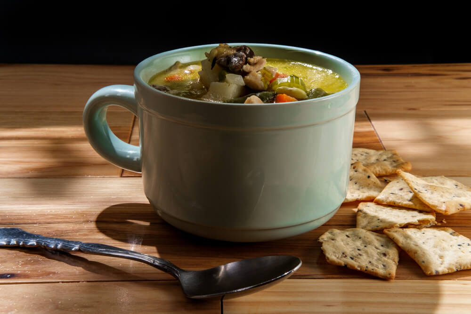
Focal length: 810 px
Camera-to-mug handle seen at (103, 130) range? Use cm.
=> 43.8
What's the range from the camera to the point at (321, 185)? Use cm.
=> 39.6
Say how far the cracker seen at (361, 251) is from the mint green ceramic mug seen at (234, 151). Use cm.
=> 8.6
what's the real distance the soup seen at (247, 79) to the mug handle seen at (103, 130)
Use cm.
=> 9.0
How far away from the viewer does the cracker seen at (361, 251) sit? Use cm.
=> 40.2
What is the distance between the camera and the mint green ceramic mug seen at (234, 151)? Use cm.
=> 37.3
